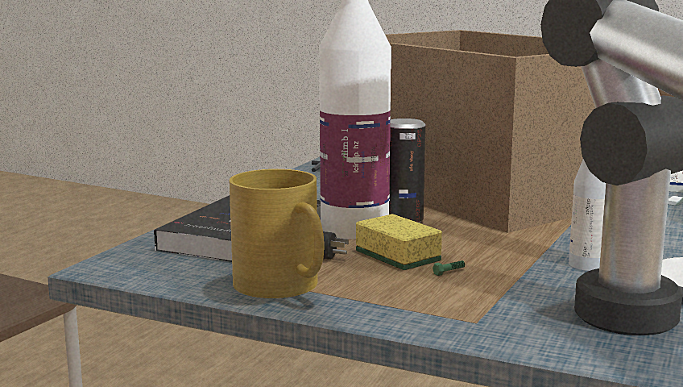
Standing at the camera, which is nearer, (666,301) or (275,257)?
(666,301)

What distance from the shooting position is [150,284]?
94.4 cm

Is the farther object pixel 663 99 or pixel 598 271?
pixel 598 271

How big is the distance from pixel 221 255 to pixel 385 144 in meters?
0.242

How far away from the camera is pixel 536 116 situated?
3.627 feet

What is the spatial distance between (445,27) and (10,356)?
2043mm

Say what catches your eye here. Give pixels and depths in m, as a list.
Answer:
- mug (275, 233): 0.885 m
- bolt (447, 267): 0.970 m

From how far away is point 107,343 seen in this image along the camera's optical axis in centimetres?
276.7

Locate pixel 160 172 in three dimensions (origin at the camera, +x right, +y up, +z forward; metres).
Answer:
(-0.919, 0.104, 4.485)

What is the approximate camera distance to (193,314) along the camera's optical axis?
2.944ft

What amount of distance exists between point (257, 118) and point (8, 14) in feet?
5.466

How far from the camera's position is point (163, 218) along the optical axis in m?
4.129

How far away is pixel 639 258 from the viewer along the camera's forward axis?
811 millimetres

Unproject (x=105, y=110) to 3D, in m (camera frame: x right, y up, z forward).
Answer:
(-1.225, 0.432, 4.576)

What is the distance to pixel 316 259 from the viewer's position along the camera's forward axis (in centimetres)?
87.3

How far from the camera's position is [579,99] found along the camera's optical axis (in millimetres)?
1146

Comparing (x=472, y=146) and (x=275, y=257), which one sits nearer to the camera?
(x=275, y=257)

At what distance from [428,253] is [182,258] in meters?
0.285
